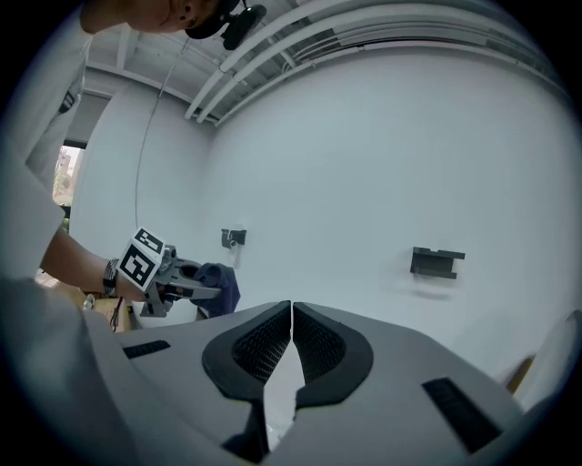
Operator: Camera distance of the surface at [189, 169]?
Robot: 139.3 centimetres or so.
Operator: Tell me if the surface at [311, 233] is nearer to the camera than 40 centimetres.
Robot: No.
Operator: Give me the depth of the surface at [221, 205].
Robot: Roughly 116.8 centimetres.
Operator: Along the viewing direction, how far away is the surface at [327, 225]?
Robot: Depth: 62.4 centimetres.
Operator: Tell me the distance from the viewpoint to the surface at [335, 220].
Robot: Depth: 60.5 centimetres.
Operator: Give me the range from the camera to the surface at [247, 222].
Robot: 93.7 centimetres or so.
